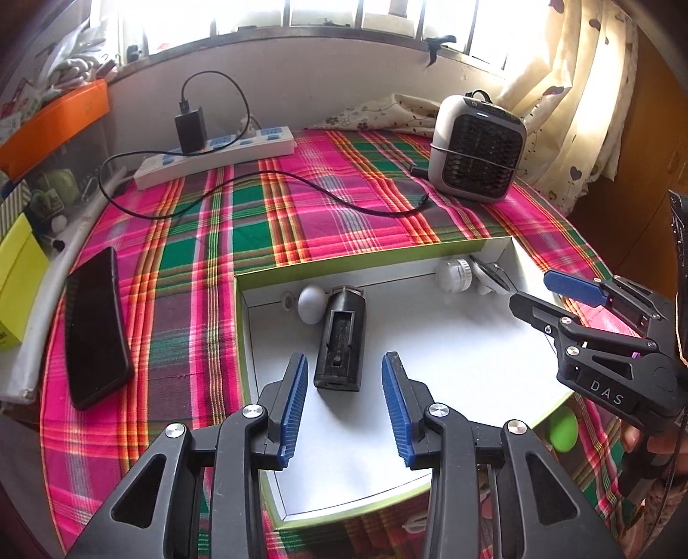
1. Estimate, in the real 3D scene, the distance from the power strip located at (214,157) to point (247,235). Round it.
Roughly 7 in in a straight line.
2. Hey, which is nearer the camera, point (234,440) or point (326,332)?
Point (234,440) is in front.
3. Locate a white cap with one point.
(451,275)
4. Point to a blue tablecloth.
There isn't a blue tablecloth in this view.
